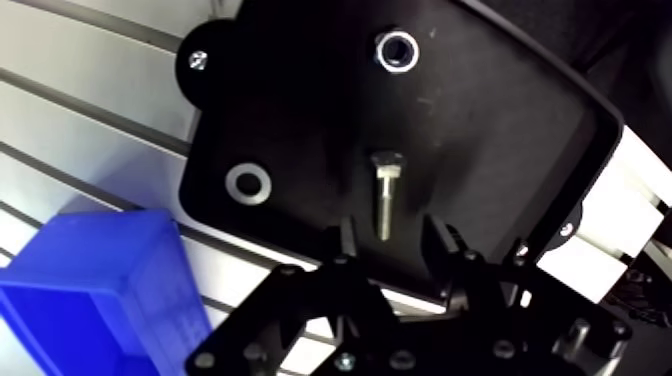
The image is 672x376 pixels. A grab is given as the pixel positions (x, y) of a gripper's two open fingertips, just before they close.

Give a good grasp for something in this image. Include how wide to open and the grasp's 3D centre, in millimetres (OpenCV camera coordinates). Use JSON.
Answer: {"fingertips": [[350, 195], [412, 192]], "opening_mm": 32, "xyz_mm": [30, 1, 191]}

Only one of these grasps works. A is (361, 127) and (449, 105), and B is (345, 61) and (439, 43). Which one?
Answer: B

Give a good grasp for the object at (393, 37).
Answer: [[364, 83], [421, 15]]

